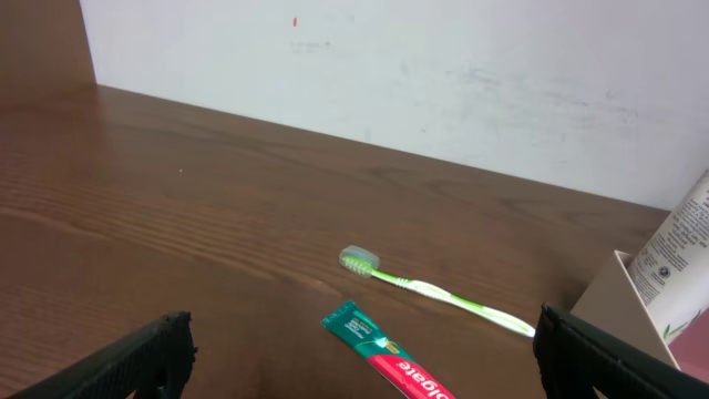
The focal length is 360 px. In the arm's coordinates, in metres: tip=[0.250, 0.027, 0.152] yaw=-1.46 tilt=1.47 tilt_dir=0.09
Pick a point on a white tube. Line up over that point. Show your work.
White tube: at (668, 269)
Going straight down, the gripper lands: below the image
Gap right in the image ≈ 0.226 m
Gap up in the image ≈ 0.119 m
Image right, in the arm's axes = (cos(yaw), sin(yaw)) = (cos(-1.46), sin(-1.46)) = (0.111, -0.994)
Image up, in the arm's axes = (-sin(yaw), cos(yaw)) = (0.994, 0.111)
Move = gap right × image right + gap up × image up = 0.226 × (0.111, -0.994) + 0.119 × (0.994, 0.111) = (0.143, -0.211) m
Goal = tip + move = (0.250, 0.027) + (0.143, -0.211) = (0.393, -0.184) m
Distance to move = √(0.143² + (-0.211)²) = 0.255 m
Lined up before the move (within 0.02 m)? 0.255 ≥ 0.02, so no
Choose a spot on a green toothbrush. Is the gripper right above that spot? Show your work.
Green toothbrush: at (358, 259)
Going straight down, the gripper lands: below the image
Gap right in the image ≈ 0.032 m
Gap up in the image ≈ 0.208 m
Image right, in the arm's axes = (cos(yaw), sin(yaw)) = (cos(-1.46), sin(-1.46)) = (0.111, -0.994)
Image up, in the arm's axes = (-sin(yaw), cos(yaw)) = (0.994, 0.111)
Move = gap right × image right + gap up × image up = 0.032 × (0.111, -0.994) + 0.208 × (0.994, 0.111) = (0.210, -0.009) m
Goal = tip + move = (0.250, 0.027) + (0.210, -0.009) = (0.460, 0.018) m
Distance to move = √(0.210² + (-0.009)²) = 0.210 m
Lined up (within 0.02 m)? 0.210 ≥ 0.02, so no
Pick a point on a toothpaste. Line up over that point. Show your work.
Toothpaste: at (348, 323)
Going straight down, the gripper lands: below the image
Gap right in the image ≈ 0.025 m
Gap up in the image ≈ 0.132 m
Image right, in the arm's axes = (cos(yaw), sin(yaw)) = (cos(-1.46), sin(-1.46)) = (0.111, -0.994)
Image up, in the arm's axes = (-sin(yaw), cos(yaw)) = (0.994, 0.111)
Move = gap right × image right + gap up × image up = 0.025 × (0.111, -0.994) + 0.132 × (0.994, 0.111) = (0.134, -0.010) m
Goal = tip + move = (0.250, 0.027) + (0.134, -0.010) = (0.384, 0.017) m
Distance to move = √(0.134² + (-0.010)²) = 0.134 m
Lined up before the move (within 0.02 m)? 0.134 ≥ 0.02, so no
